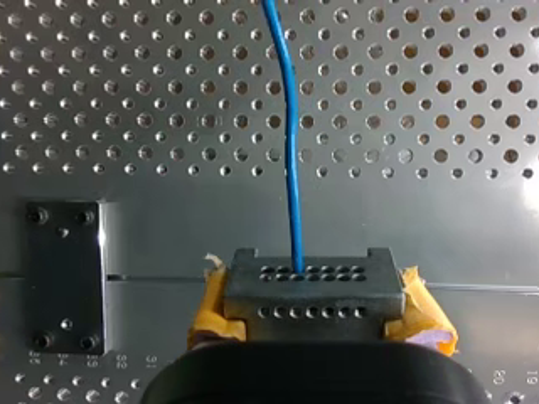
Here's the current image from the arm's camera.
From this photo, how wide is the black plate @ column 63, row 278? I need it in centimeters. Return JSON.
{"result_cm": 5.2}
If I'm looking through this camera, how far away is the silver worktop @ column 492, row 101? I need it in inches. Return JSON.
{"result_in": 11.7}
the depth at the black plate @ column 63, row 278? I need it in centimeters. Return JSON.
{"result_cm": 32.5}
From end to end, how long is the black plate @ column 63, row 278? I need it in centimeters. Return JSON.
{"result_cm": 9.8}
